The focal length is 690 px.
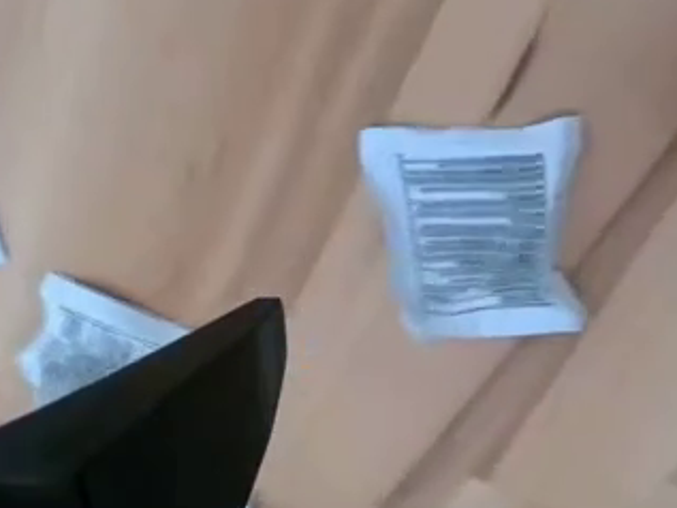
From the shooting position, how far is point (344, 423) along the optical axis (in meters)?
0.20

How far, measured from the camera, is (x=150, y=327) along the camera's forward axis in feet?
0.67

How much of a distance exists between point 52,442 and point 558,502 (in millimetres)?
162

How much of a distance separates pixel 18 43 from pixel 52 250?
2.19 inches

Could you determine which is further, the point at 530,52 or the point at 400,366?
the point at 400,366

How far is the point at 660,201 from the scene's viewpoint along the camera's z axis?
0.495 ft

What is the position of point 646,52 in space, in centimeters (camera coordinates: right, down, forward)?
(6.6, -4.4, 13.9)

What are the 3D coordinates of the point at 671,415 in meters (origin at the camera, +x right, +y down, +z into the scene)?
(0.087, 0.043, 0.172)

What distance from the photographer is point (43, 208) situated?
0.653ft

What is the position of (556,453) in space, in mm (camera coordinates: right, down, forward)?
(60, 55, 187)

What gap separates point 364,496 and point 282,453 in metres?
0.03

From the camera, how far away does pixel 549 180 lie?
15.3cm

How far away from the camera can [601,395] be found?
6.91 inches

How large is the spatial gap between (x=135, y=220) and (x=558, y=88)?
4.50 inches

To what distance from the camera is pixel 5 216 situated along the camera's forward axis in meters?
0.20

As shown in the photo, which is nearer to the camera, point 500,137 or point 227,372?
point 227,372

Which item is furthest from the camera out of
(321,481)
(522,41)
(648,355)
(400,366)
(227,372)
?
(321,481)

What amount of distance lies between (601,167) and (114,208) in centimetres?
12.5

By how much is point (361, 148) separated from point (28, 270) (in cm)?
10.4

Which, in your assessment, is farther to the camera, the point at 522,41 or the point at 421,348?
the point at 421,348

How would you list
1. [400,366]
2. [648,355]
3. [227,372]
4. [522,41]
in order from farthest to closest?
[400,366]
[648,355]
[522,41]
[227,372]

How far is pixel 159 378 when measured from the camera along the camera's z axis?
0.266 feet

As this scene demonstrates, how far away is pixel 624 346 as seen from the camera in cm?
16.8
